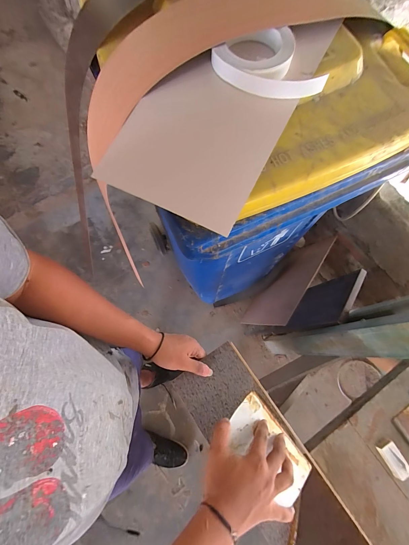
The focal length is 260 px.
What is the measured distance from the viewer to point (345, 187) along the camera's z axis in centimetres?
46.6

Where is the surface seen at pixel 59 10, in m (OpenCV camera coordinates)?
(-1.043, -1.884, 1.848)

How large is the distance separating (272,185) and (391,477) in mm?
547

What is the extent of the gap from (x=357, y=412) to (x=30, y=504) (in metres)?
0.516

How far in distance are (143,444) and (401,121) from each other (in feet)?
2.713

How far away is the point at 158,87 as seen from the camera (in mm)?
401

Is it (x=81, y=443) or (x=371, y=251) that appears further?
(x=371, y=251)

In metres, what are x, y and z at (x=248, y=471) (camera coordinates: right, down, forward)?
(0.058, 0.263, 0.339)

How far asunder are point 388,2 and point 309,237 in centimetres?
194.9

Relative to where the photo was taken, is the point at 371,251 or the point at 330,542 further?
the point at 371,251

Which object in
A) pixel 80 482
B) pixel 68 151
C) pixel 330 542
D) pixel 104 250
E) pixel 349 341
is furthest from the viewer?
pixel 68 151

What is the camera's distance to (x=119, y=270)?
1423 mm

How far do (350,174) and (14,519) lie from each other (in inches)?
22.55

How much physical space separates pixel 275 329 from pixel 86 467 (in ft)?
2.777

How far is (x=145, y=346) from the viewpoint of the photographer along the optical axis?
42.6 cm

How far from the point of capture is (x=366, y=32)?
1.597ft

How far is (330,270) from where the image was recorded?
3.925 ft

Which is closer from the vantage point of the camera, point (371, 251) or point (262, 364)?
point (371, 251)

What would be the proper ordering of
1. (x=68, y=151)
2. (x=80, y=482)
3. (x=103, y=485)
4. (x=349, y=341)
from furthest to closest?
1. (x=68, y=151)
2. (x=349, y=341)
3. (x=103, y=485)
4. (x=80, y=482)

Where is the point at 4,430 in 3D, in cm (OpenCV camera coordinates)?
(-14.2, 11.2, 18.3)

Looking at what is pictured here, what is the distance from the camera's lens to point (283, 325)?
95.1 centimetres

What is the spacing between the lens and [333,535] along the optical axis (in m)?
0.415

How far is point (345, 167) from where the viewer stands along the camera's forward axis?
0.414m
